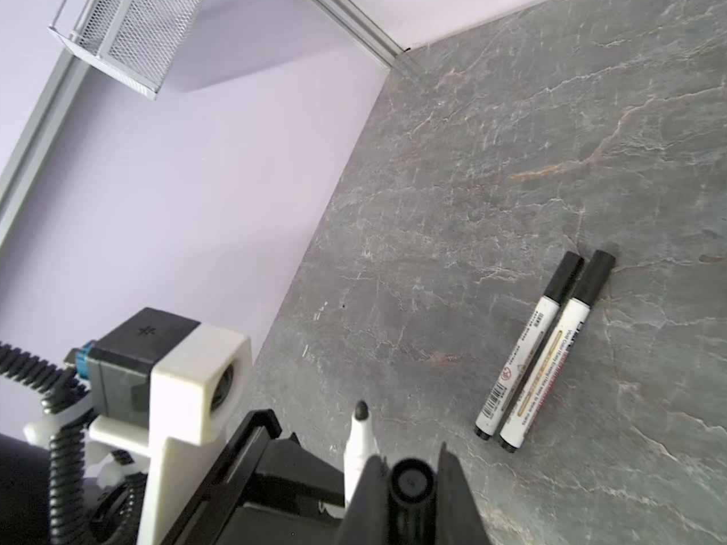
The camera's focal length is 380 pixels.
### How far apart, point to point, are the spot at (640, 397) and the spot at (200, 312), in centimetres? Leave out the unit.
64.5

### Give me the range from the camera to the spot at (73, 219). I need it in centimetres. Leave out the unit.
60.0

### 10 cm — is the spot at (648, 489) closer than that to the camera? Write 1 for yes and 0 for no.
0

